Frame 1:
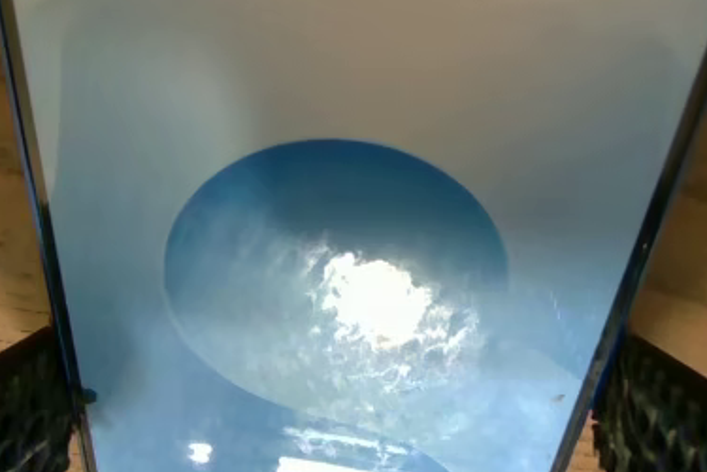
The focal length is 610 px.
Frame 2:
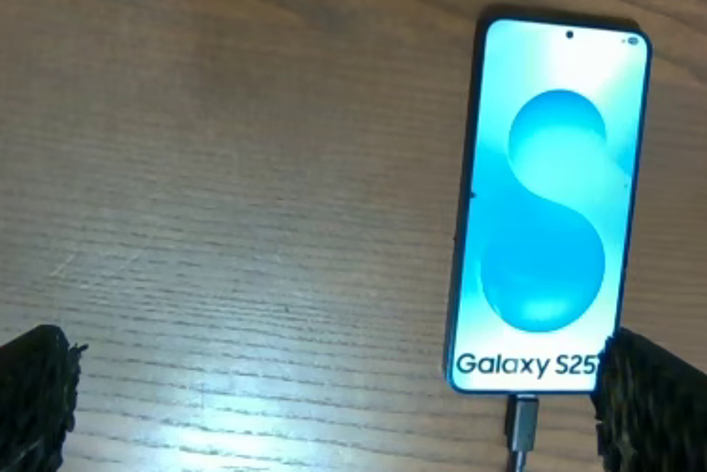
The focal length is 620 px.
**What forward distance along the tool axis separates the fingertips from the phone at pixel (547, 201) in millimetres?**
149 mm

